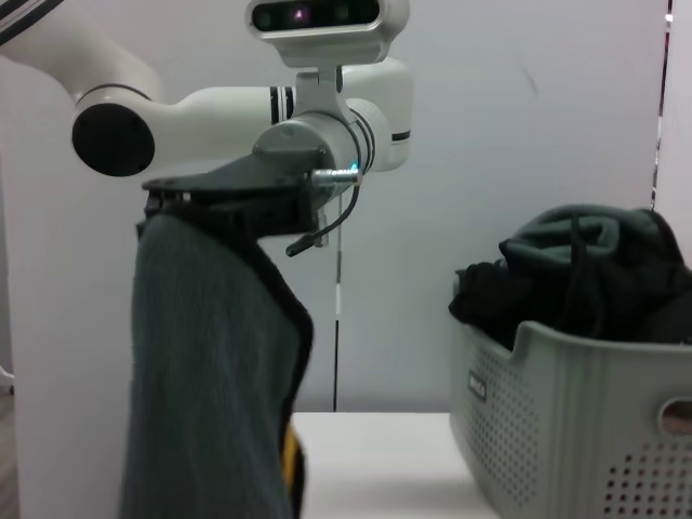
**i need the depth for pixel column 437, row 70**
0.785 m

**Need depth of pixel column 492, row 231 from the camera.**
0.818 m

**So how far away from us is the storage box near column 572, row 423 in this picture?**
0.474 m

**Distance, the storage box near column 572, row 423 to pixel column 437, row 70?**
0.468 m

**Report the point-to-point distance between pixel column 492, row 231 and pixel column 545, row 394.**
0.351 m

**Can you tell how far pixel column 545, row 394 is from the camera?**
0.496 m

